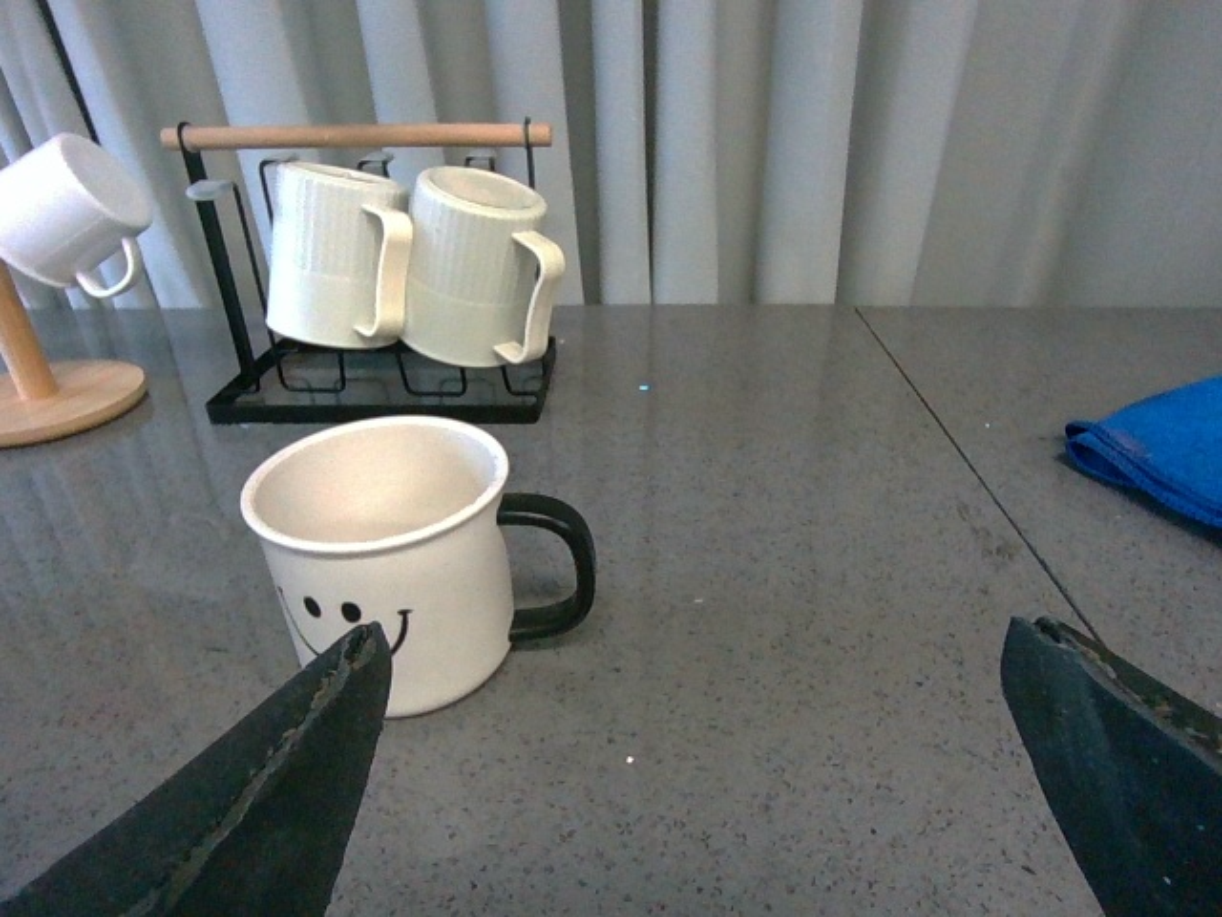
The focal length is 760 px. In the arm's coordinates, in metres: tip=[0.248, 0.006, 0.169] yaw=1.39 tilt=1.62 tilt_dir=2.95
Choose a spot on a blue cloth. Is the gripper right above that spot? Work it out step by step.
Blue cloth: pixel (1156, 447)
Where the gripper would land: below the picture
Gap right in the picture: about 0.278 m
Gap up in the picture: about 0.282 m
Picture right, in the arm's axes = (cos(yaw), sin(yaw)) = (cos(1.39), sin(1.39)) = (0.180, 0.984)
Picture up, in the arm's axes = (-sin(yaw), cos(yaw)) = (-0.984, 0.180)
Move = gap right * picture right + gap up * picture up = 0.278 * (0.180, 0.984) + 0.282 * (-0.984, 0.180) = (-0.227, 0.324) m
Goal = tip + move = (0.248, 0.006) + (-0.227, 0.324) = (0.021, 0.330) m
Distance to move = sqrt((-0.227)^2 + 0.324^2) = 0.396 m
Lined up (within 0.02 m)? 0.396 >= 0.02, so no
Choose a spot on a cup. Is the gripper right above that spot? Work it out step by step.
Cup: pixel (375, 516)
Where the gripper would land: below the picture
Gap right in the picture: about -0.108 m
Gap up in the picture: about 0.191 m
Picture right, in the arm's axes = (cos(yaw), sin(yaw)) = (cos(1.39), sin(1.39)) = (0.180, 0.984)
Picture up, in the arm's axes = (-sin(yaw), cos(yaw)) = (-0.984, 0.180)
Move = gap right * picture right + gap up * picture up = -0.108 * (0.180, 0.984) + 0.191 * (-0.984, 0.180) = (-0.207, -0.072) m
Goal = tip + move = (0.248, 0.006) + (-0.207, -0.072) = (0.041, -0.066) m
Distance to move = sqrt((-0.207)^2 + (-0.072)^2) = 0.219 m
Lined up (within 0.02 m)? 0.219 >= 0.02, so no
